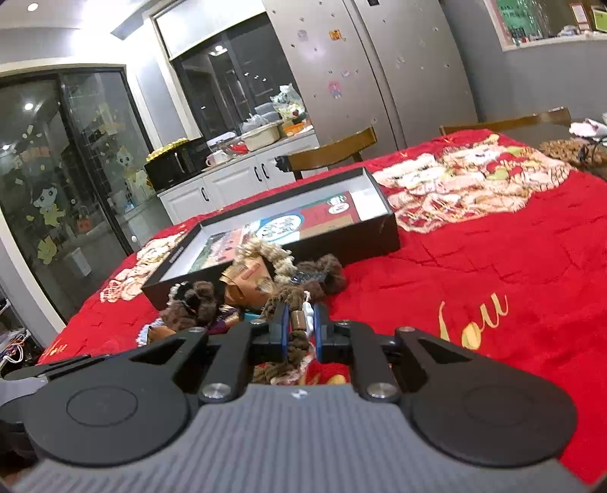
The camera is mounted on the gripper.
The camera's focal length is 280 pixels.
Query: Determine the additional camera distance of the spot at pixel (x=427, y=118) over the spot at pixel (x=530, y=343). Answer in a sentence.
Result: Behind the spot at pixel (x=530, y=343), at a greater camera distance, sits the spot at pixel (x=427, y=118), by 116.5 cm.
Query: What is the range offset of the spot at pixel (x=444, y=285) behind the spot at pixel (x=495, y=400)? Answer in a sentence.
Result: Measured from the camera, the spot at pixel (x=444, y=285) sits behind the spot at pixel (x=495, y=400) by 15.8 cm.
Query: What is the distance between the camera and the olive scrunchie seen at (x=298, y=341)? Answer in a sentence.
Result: The olive scrunchie seen at (x=298, y=341) appears at a camera distance of 12.5 cm.
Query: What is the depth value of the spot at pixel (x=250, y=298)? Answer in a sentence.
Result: Relative to the camera, the spot at pixel (x=250, y=298) sits at a depth of 23.0 cm.
